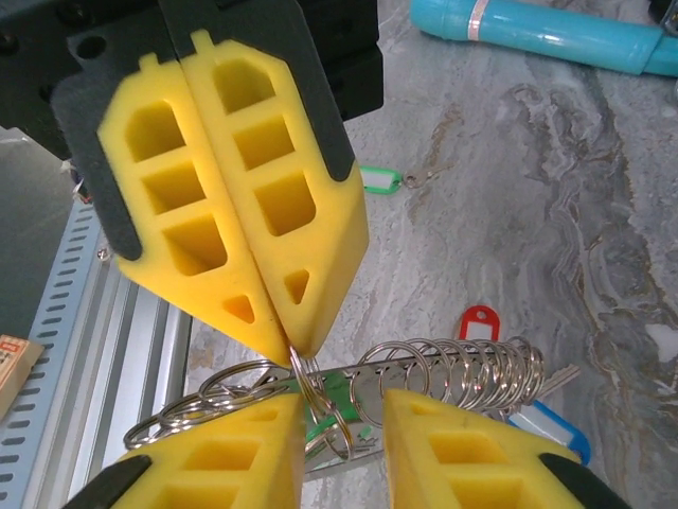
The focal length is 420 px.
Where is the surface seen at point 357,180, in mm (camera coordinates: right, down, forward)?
(3, -15, 82)

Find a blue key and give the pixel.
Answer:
[551,433]

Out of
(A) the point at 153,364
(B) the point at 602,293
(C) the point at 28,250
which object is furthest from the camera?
(C) the point at 28,250

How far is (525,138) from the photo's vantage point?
0.32m

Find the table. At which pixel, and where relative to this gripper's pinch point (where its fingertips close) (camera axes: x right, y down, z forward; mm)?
[593,212], offset (168, -64, 181)

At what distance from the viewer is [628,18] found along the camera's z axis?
1.171 ft

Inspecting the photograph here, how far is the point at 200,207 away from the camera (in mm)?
79

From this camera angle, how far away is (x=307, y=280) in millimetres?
82

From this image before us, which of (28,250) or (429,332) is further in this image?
(28,250)

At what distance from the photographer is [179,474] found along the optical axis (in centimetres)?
6.0

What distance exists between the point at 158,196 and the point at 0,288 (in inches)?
14.80

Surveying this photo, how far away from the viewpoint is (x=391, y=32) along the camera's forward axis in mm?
418

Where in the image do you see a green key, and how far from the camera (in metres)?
[378, 178], 0.323 metres

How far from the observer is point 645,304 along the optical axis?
238 mm

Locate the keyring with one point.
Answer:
[306,380]

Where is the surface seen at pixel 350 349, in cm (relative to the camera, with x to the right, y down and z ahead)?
(0.6, 6.0, 26.3)

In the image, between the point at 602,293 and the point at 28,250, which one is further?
the point at 28,250

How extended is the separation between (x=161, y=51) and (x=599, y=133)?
0.32 metres

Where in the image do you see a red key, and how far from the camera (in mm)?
(479,318), 254 mm

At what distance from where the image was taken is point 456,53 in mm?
382

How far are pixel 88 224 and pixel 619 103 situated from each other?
45.4 cm

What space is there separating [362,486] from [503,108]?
0.29 metres
